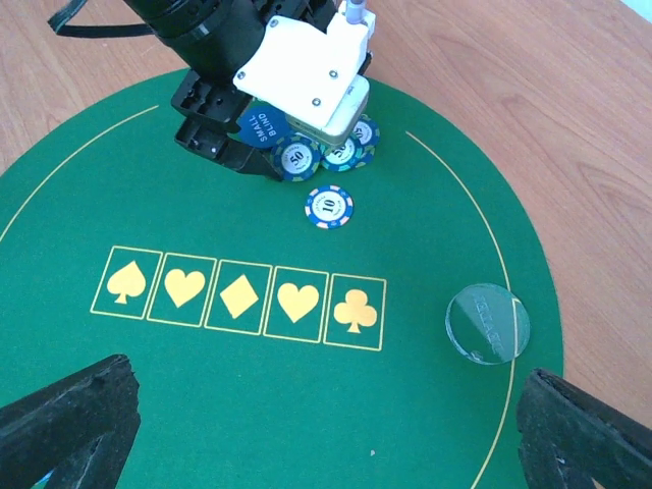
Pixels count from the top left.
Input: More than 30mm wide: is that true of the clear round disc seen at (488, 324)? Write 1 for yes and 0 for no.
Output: 1
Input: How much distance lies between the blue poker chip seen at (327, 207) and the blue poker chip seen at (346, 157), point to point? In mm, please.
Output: roughly 49mm
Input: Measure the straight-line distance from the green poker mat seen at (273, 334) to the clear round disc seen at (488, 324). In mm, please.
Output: roughly 160mm
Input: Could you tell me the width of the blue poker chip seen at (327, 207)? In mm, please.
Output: roughly 40mm
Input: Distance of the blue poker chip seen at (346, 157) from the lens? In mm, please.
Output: roughly 348mm
